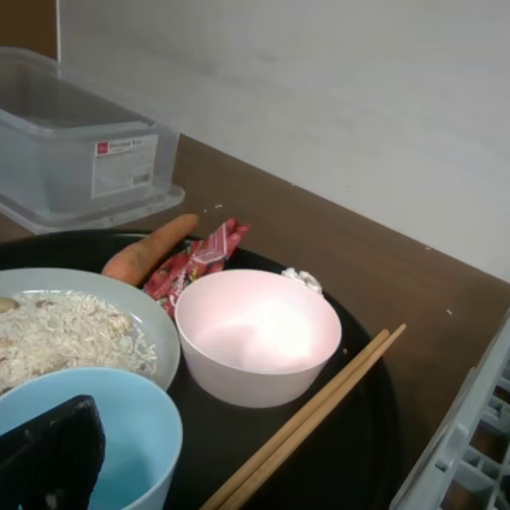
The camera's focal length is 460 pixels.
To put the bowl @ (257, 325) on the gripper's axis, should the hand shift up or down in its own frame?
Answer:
down
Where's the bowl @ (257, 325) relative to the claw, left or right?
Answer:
left
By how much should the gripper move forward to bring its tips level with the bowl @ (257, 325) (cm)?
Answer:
25.4
